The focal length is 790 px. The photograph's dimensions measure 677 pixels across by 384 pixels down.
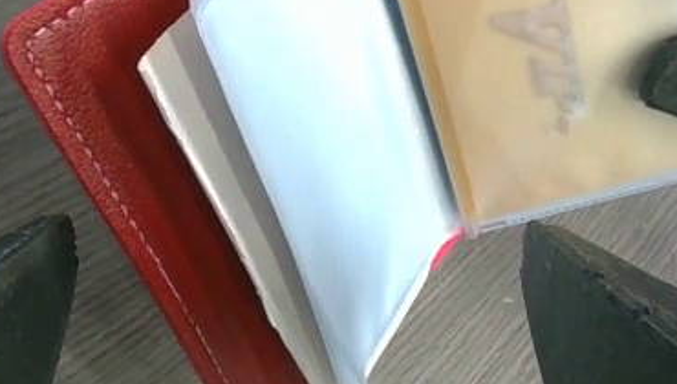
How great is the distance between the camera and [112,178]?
0.123m

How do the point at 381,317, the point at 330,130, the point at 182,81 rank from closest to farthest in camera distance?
1. the point at 182,81
2. the point at 330,130
3. the point at 381,317

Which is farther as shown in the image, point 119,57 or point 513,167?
point 513,167

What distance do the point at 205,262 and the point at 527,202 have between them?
7.8 cm

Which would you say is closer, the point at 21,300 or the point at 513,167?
the point at 21,300

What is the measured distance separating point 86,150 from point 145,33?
0.020 m

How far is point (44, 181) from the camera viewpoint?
177mm

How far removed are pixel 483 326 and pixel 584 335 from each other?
14.4 cm

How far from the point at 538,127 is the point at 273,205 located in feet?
0.227

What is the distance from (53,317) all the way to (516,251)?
7.21 inches

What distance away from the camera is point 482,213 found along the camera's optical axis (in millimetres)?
182

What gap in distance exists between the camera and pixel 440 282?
0.830 ft

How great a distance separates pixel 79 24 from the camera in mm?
112

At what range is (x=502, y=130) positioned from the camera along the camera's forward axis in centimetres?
17.1

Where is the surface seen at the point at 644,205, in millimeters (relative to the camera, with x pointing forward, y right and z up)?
(347, 132, -5)

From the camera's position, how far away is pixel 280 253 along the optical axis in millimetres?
135

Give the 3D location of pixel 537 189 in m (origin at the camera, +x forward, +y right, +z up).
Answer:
(0.179, 0.044, 0.001)

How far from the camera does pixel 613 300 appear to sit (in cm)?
10.8

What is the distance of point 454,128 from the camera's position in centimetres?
17.0

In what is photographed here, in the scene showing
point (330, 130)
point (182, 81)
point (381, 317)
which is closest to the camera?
point (182, 81)

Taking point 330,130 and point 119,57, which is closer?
point 119,57

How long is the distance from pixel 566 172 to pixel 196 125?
0.305 feet

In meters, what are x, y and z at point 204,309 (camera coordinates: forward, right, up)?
(0.142, -0.024, -0.021)
